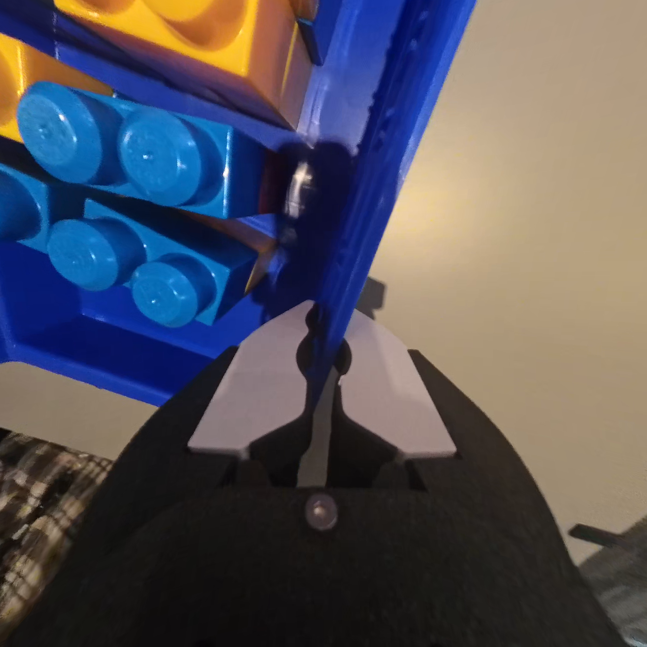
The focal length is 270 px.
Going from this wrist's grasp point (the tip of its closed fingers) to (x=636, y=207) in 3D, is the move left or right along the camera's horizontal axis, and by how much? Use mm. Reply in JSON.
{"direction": "right", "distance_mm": 175}

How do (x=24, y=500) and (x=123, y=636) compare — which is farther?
(x=24, y=500)

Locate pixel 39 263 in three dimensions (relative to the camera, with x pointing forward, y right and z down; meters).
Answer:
(0.180, -0.188, -0.040)

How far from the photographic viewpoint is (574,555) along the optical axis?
281 millimetres

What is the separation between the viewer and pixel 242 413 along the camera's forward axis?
0.071 meters

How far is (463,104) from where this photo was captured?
0.469 ft

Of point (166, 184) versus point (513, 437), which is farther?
point (513, 437)

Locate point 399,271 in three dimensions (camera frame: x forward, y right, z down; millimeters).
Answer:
(183, 52, -35)

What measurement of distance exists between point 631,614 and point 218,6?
2.851 meters

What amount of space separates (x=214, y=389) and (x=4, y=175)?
11.8 centimetres

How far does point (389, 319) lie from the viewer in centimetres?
19.9

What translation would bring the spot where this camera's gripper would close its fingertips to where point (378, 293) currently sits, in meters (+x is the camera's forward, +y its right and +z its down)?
(0.048, 0.039, -0.012)

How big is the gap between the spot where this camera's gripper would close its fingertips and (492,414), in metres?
0.179

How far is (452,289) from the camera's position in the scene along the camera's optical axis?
0.604ft

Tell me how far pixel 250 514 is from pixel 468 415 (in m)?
0.058

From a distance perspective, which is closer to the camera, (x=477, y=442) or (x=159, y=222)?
(x=477, y=442)

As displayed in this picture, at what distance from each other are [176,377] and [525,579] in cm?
21.3

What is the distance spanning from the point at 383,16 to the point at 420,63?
0.085m

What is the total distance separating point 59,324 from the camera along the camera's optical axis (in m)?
0.204

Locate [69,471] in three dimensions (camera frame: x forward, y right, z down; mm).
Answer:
(359, -336, 196)

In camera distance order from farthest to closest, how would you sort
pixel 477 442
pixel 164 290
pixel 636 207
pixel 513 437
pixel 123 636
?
pixel 513 437 > pixel 636 207 > pixel 164 290 > pixel 477 442 > pixel 123 636

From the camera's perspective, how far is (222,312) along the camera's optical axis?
12.9 centimetres

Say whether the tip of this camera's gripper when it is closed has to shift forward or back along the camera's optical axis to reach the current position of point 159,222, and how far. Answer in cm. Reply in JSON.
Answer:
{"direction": "back", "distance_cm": 2.9}

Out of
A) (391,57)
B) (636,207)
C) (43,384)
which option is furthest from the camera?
(43,384)

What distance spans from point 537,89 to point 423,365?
159 mm

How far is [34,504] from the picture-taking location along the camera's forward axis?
339 mm

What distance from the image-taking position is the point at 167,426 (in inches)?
2.66
